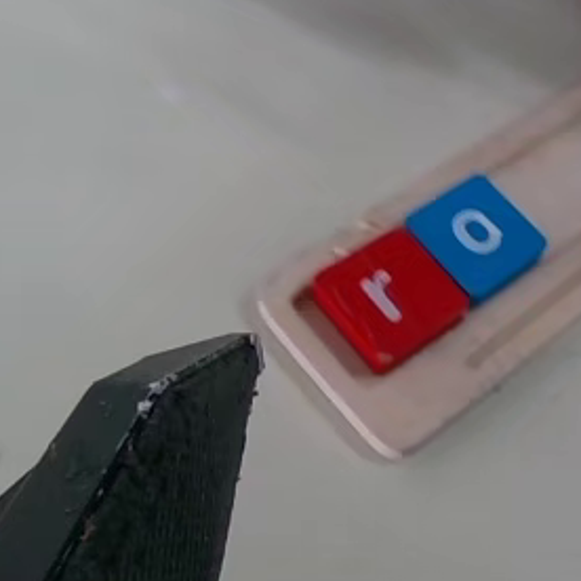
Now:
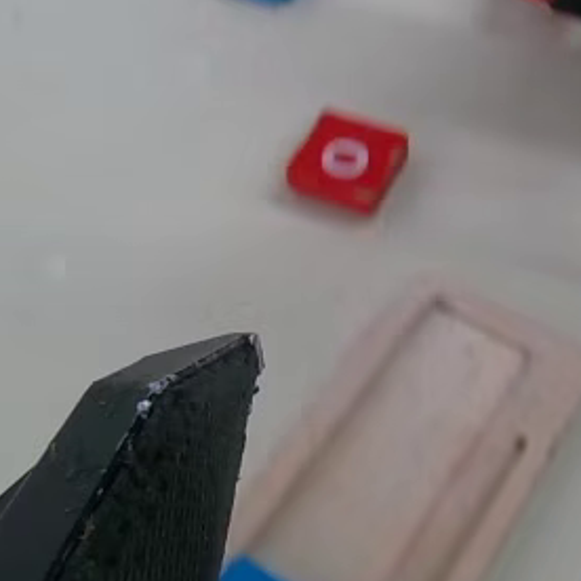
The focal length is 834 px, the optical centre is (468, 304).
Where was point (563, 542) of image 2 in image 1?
out of view
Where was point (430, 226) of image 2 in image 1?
out of view
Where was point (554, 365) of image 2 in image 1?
out of view
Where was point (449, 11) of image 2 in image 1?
out of view
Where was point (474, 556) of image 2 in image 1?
out of view
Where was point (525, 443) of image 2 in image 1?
out of view
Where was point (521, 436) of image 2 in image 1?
out of view
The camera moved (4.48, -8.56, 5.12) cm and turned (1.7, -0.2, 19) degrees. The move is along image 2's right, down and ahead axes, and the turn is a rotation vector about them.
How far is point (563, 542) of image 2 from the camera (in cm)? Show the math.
In image 1: out of view, so can't triangulate
Estimated depth ≈ 19.5 cm
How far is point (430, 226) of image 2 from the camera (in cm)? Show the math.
In image 1: out of view, so can't triangulate
Estimated depth ≈ 24.2 cm
